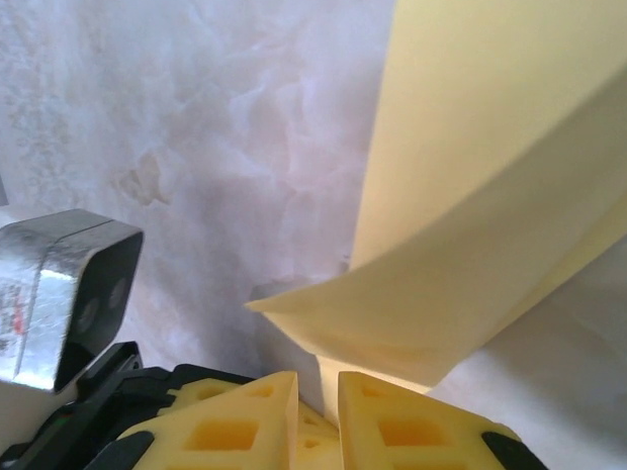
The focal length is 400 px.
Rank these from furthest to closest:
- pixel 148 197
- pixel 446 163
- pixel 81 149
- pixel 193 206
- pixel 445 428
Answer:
1. pixel 81 149
2. pixel 148 197
3. pixel 193 206
4. pixel 446 163
5. pixel 445 428

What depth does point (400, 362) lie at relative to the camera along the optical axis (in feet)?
0.373

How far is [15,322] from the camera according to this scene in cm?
9.7

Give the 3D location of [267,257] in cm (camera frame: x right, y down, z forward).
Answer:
(-1.7, 0.8, 14.9)

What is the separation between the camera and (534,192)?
7.9cm

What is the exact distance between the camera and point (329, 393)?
5.59 inches

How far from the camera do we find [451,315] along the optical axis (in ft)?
0.324

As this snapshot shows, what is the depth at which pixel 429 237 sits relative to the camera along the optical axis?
0.099 meters

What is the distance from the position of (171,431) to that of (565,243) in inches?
3.13

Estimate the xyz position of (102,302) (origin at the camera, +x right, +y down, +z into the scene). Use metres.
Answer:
(-0.060, 0.019, 0.113)

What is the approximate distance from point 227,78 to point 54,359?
10.2 centimetres

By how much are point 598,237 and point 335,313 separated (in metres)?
0.077

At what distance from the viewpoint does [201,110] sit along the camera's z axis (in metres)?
0.157

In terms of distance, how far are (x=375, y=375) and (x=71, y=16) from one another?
0.836 ft

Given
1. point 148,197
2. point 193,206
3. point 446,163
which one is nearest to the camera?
point 446,163

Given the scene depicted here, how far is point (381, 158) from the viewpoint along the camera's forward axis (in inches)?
4.07

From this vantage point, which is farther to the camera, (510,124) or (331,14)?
(331,14)

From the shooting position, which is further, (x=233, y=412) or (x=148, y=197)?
(x=148, y=197)

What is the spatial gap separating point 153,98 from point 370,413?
0.170 metres

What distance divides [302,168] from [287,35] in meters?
0.038

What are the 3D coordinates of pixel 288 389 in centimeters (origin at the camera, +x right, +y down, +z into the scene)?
(-0.5, 3.1, 7.9)

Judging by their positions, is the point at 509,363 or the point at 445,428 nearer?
the point at 445,428

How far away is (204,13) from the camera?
14.1 centimetres
